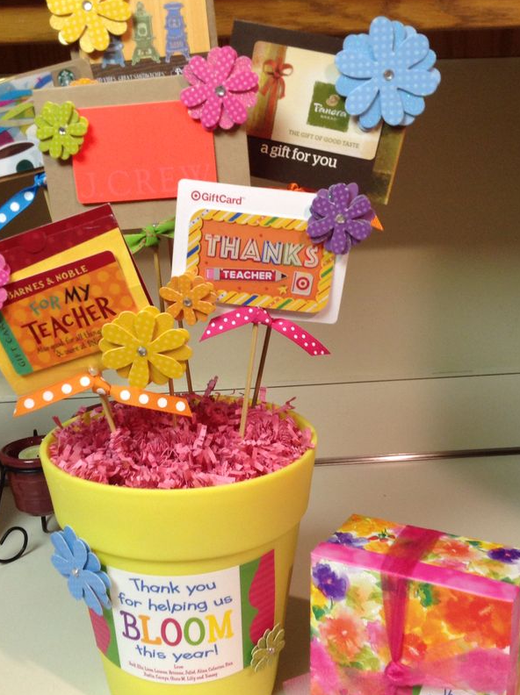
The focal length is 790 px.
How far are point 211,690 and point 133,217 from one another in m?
0.40

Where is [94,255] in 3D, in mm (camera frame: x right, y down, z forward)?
(-131, -72, 626)

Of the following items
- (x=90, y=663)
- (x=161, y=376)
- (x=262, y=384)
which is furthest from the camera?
(x=262, y=384)

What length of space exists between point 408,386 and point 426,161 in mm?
342

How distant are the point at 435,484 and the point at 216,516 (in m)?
0.60

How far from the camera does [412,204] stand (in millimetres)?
1201

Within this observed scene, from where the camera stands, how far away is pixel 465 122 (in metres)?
1.18

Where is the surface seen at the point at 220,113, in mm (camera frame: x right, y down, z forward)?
(-32, -189, 648)

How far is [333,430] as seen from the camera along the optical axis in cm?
123

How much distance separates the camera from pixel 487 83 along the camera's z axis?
1174 mm

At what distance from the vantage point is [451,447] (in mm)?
1236

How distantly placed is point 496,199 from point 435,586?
30.9 inches

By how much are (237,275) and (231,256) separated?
2cm

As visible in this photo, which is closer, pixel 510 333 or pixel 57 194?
pixel 57 194

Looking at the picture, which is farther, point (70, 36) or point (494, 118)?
point (494, 118)

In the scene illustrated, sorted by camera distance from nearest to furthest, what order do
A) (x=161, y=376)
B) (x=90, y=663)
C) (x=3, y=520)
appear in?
(x=161, y=376)
(x=90, y=663)
(x=3, y=520)

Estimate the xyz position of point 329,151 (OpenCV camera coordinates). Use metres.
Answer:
(0.06, -0.17, 0.68)

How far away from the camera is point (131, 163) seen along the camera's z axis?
66 centimetres

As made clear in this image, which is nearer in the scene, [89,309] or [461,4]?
[89,309]

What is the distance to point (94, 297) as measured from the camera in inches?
25.0

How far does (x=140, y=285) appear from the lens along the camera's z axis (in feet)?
2.09

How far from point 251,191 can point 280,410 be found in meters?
0.21

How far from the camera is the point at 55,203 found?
26.2 inches
